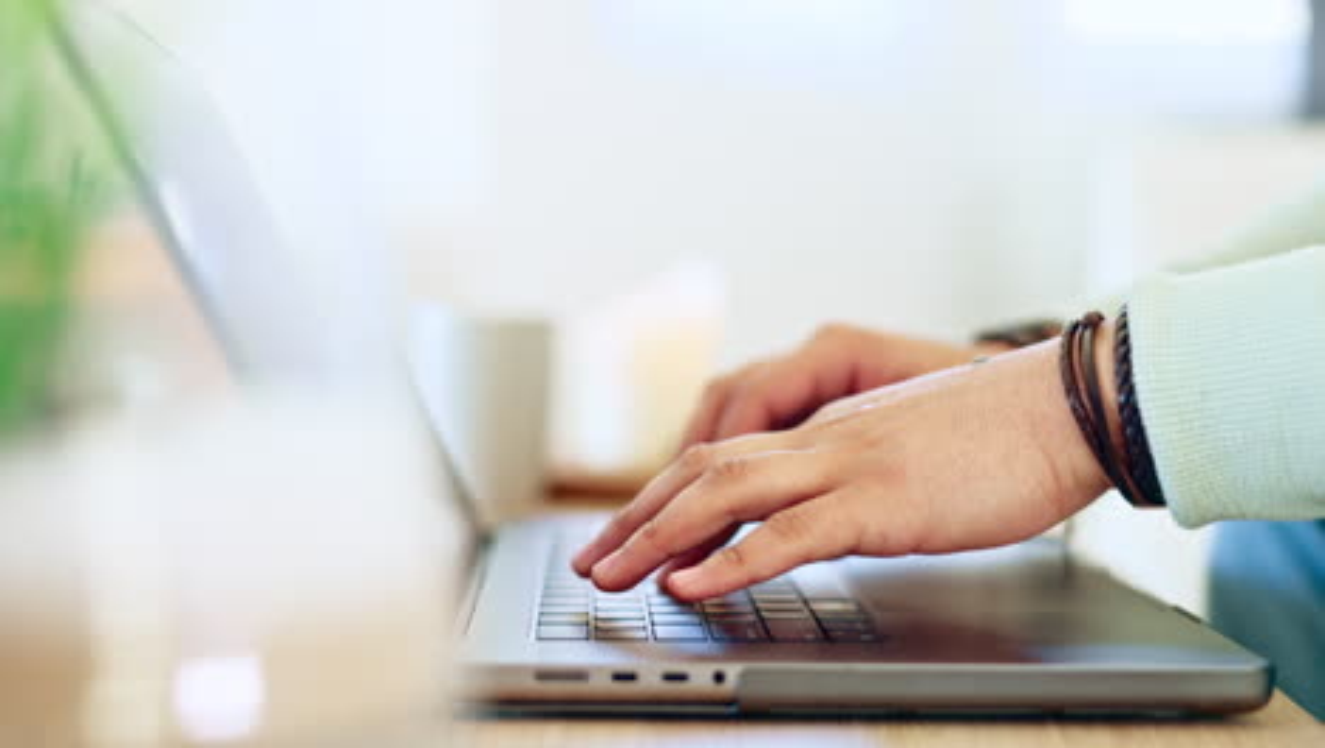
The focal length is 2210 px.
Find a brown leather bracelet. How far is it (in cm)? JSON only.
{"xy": [1133, 420], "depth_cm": 61.5}
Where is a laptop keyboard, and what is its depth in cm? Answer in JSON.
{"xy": [692, 619], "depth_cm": 64.0}
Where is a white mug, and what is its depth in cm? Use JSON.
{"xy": [488, 400], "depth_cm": 111.3}
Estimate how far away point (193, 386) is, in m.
0.376
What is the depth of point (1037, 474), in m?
0.632
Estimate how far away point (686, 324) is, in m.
1.336
